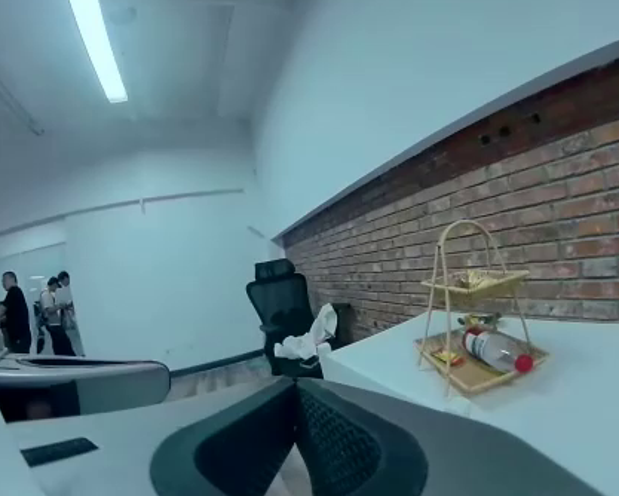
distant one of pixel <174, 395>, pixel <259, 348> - pixel <259, 348>
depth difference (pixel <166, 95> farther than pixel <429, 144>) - 1.21 m
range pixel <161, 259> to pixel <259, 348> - 1.53 m
